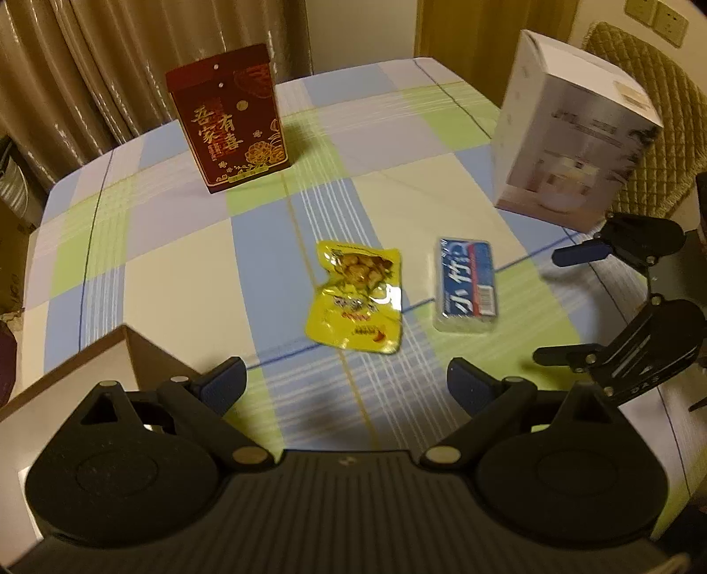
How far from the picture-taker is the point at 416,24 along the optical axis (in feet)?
1.60

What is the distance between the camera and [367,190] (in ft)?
1.21

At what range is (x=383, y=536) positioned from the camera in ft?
0.13

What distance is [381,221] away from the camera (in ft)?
1.14

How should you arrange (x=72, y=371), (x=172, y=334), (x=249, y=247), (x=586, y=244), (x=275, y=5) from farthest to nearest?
1. (x=275, y=5)
2. (x=249, y=247)
3. (x=172, y=334)
4. (x=586, y=244)
5. (x=72, y=371)

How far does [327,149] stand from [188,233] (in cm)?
20.7

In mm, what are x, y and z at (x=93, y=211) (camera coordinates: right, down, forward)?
(-383, -107, 381)

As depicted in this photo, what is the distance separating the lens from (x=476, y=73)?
0.61 meters

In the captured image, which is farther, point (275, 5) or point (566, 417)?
point (275, 5)

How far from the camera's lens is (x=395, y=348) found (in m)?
0.28

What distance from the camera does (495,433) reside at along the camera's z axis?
65 mm

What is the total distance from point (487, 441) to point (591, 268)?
0.36 meters

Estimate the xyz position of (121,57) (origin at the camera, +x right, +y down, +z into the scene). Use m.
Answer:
(-0.897, -0.895, 0.836)

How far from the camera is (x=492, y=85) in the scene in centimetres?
65.5

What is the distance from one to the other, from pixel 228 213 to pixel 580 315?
16.08 inches

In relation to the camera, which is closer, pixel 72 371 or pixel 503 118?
pixel 72 371

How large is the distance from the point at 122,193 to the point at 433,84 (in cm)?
54.0

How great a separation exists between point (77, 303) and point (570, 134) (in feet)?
1.88

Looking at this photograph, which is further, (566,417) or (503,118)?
(503,118)

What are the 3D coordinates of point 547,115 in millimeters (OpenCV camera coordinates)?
(180, -149, 227)

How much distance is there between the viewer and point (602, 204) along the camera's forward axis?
0.926ft

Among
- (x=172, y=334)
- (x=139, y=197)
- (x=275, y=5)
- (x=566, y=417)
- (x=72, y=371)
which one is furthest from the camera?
(x=275, y=5)

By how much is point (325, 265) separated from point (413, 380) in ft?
0.44
